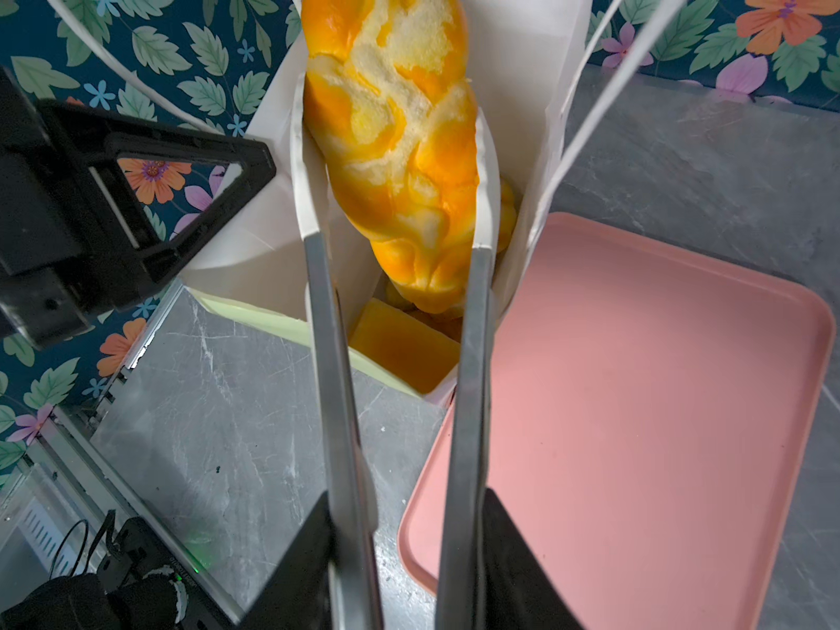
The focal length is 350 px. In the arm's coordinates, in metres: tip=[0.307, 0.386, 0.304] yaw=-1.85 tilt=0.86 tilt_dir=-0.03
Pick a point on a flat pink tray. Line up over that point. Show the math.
Flat pink tray: at (642, 409)
Spot straight below the gripper: (402, 506)
Offset right in the picture ≈ 0.149 m
Offset up in the picture ≈ 0.042 m
Picture right, in the arm's axes = (cos(yaw), sin(yaw)) = (cos(-1.85), sin(-1.85)) = (-0.276, -0.961)
Picture up, in the arm's axes = (-sin(yaw), cos(yaw)) = (0.961, -0.276)
Move = offset right · picture right + offset up · picture up = 0.149 · (-0.276, -0.961) + 0.042 · (0.961, -0.276) = (-0.001, -0.155) m
Goal = tip + move = (0.307, 0.386) + (-0.001, -0.155) = (0.306, 0.231) m
Distance to move = √((-0.001)² + (-0.155)²) = 0.155 m
Lined up before moving (within 0.02 m)? 0.155 ≥ 0.02, so no
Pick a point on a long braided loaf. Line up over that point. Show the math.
Long braided loaf: at (395, 153)
Spot straight below the gripper: (402, 506)
Offset right in the picture ≈ -0.001 m
Offset up in the picture ≈ 0.110 m
Picture right, in the arm's axes = (cos(yaw), sin(yaw)) = (cos(-1.85), sin(-1.85)) = (-0.276, -0.961)
Picture up, in the arm's axes = (-sin(yaw), cos(yaw)) = (0.961, -0.276)
Move = offset right · picture right + offset up · picture up = -0.001 · (-0.276, -0.961) + 0.110 · (0.961, -0.276) = (0.106, -0.029) m
Goal = tip + move = (0.307, 0.386) + (0.106, -0.029) = (0.413, 0.357) m
Distance to move = √(0.106² + (-0.029)²) = 0.110 m
Lined up before moving (within 0.02 m)? 0.110 ≥ 0.02, so no
